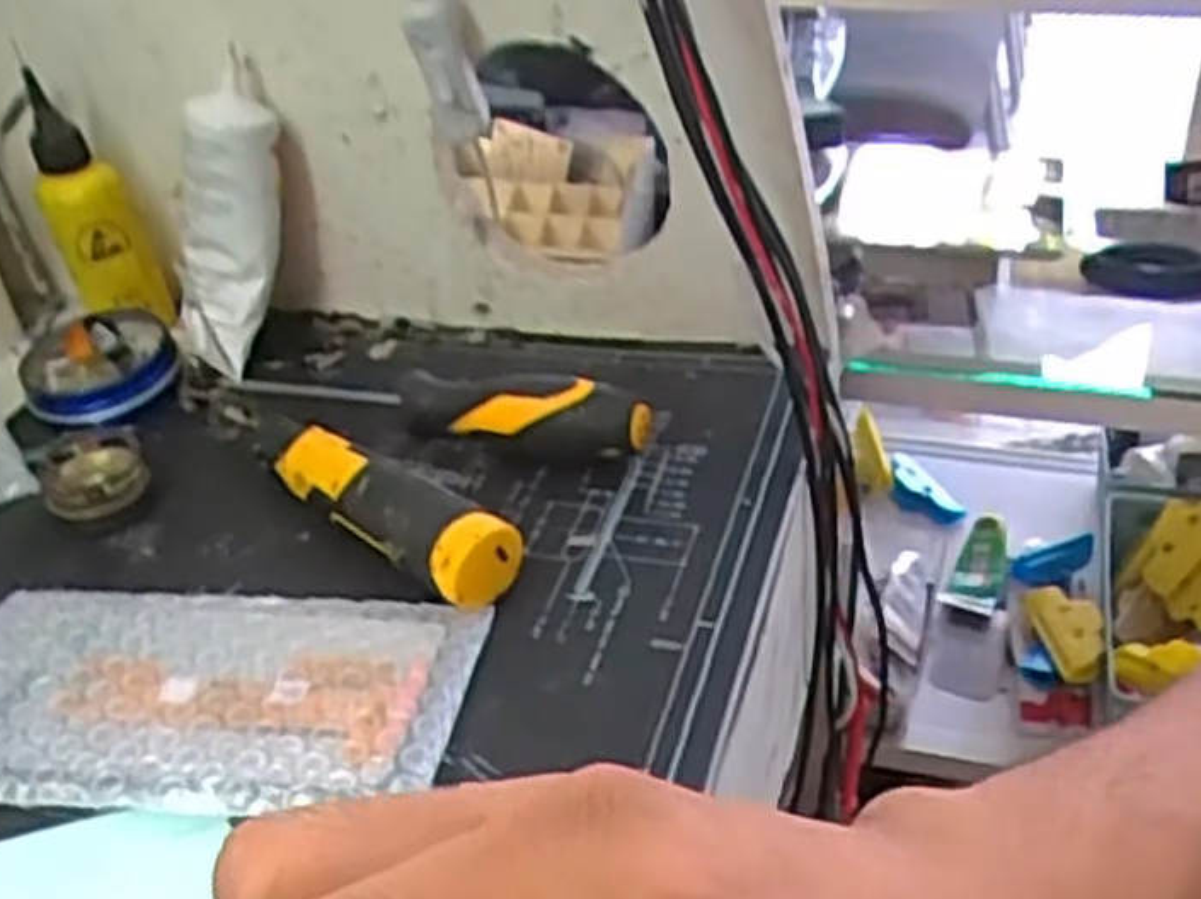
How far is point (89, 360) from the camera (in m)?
0.52
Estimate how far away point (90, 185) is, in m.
0.52
